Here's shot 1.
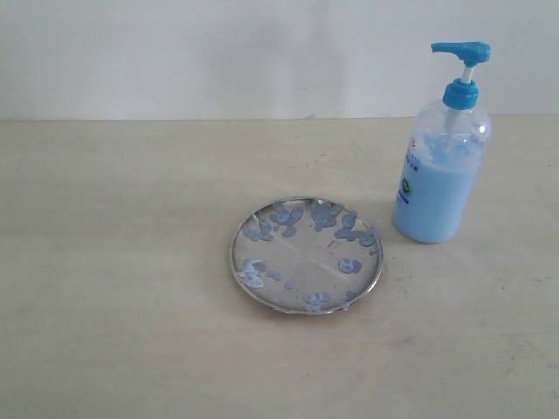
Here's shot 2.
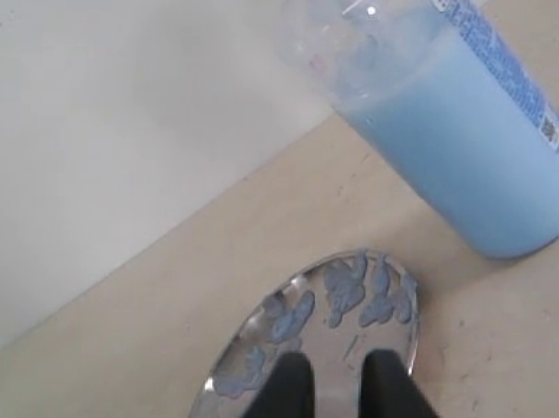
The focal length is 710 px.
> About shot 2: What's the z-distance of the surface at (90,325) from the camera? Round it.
Its depth is about 86 centimeters.
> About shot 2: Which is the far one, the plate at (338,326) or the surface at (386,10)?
It's the plate at (338,326).
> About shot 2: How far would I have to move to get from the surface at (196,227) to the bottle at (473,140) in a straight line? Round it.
Just about 52 centimeters.
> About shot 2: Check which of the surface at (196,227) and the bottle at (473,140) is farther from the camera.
The more distant is the surface at (196,227).
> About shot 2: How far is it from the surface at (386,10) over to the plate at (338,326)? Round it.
Looks like 23 centimeters.
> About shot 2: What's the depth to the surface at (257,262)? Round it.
64 centimeters.
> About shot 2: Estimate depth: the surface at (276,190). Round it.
Close to 71 centimeters.
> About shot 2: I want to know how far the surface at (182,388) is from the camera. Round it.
It's about 59 centimeters away.
